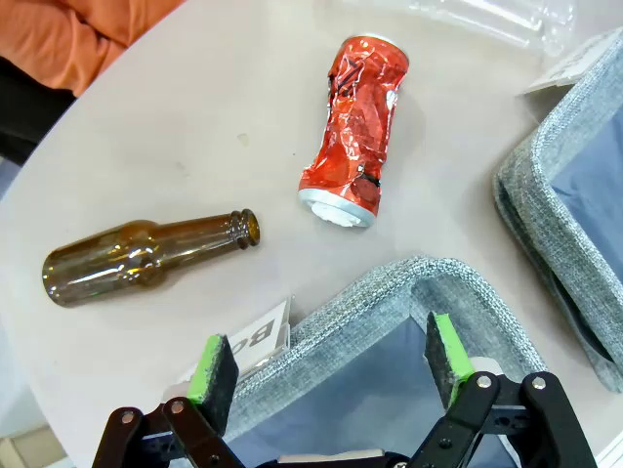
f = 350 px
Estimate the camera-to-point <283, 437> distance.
Somewhere near 23.8 centimetres.

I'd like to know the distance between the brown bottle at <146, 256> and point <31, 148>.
roughly 62.4 centimetres

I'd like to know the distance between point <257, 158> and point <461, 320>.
About 18.8 centimetres, straight-line.

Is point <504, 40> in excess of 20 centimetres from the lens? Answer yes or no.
yes

